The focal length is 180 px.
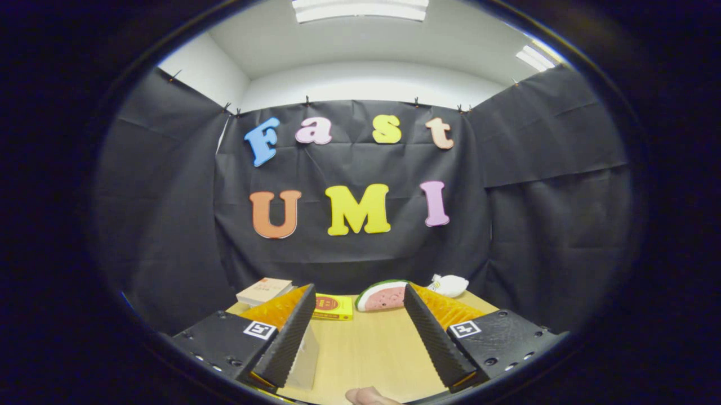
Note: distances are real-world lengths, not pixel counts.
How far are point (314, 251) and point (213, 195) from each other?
2.765ft

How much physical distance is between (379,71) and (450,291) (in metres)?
1.99

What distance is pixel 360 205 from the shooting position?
1.03 meters

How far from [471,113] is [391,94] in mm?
682

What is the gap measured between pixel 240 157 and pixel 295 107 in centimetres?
59.4

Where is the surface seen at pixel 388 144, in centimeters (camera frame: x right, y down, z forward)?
(14.9, -45.6, 110.5)

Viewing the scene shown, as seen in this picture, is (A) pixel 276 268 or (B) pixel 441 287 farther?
(A) pixel 276 268

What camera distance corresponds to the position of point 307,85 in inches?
46.88

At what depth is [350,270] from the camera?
957mm

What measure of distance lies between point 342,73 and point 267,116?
0.83 meters

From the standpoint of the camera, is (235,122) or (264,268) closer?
(264,268)

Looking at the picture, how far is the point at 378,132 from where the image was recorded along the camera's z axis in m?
1.11

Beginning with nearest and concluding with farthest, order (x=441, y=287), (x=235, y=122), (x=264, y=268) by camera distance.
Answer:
1. (x=441, y=287)
2. (x=264, y=268)
3. (x=235, y=122)

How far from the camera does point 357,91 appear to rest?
3.883ft

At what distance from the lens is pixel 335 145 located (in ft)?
3.53

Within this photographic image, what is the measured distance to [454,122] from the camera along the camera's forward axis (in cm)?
115.2

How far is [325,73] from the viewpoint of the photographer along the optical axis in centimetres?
122.5

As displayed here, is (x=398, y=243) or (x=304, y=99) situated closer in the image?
(x=398, y=243)

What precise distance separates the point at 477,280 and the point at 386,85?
6.208 feet

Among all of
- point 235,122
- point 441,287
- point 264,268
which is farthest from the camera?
point 235,122

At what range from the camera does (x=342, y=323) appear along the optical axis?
0.56 meters

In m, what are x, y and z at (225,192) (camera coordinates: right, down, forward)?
(-0.942, -0.106, 0.940)

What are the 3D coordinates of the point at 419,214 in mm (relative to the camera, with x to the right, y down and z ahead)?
(318, 55, 1039)
